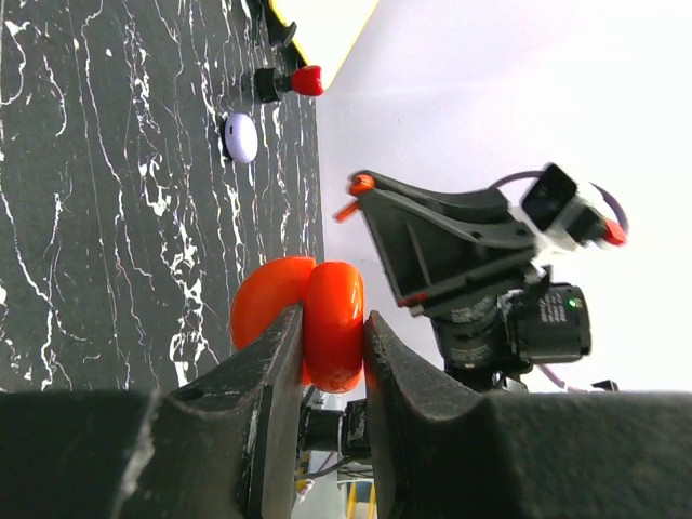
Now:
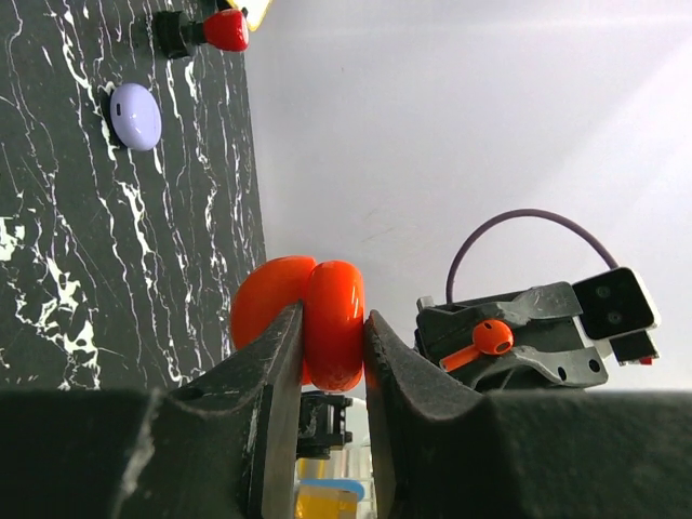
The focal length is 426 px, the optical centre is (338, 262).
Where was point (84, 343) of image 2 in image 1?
[195, 294]
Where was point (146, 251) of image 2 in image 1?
[238, 242]
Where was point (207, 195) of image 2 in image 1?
[282, 213]
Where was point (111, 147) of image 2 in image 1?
[223, 158]
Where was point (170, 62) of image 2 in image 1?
[263, 105]
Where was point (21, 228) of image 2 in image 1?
[169, 197]
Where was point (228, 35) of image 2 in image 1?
[309, 83]
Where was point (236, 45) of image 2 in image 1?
[315, 91]
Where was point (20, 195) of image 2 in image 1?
[170, 174]
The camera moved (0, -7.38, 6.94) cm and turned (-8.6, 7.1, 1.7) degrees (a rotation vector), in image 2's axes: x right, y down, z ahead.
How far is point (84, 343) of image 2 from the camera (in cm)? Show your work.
Same point in image 1: (195, 294)
Lens distortion: small
With the camera's turn undone = (195, 294) rotated by (8.6, -7.1, -1.7) degrees = (134, 235)
Parallax in y = 235 - 343 = -108 px
Pixels from centre = 235 - 262 = -27 px
Depth = (focal length * move down - pixels from centre * move ahead) / parallax = (426 * (-7.38) - (-27) * 6.94) / (-108) = (-3143.88 - (-187.38)) / (-108) = -2956.5 / (-108) = 27.4 cm
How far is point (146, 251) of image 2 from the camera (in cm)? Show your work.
Same point in image 1: (238, 242)
Lens distortion: small
With the camera's turn undone = (238, 242) rotated by (8.6, -7.1, -1.7) degrees = (176, 179)
Parallax in y = 179 - 251 = -72 px
Pixels from centre = 179 - 262 = -83 px
Depth = (focal length * move down - pixels from centre * move ahead) / parallax = (426 * (-7.38) - (-83) * 6.94) / (-72) = (-3143.88 - (-576.02)) / (-72) = -2567.86 / (-72) = 35.7 cm
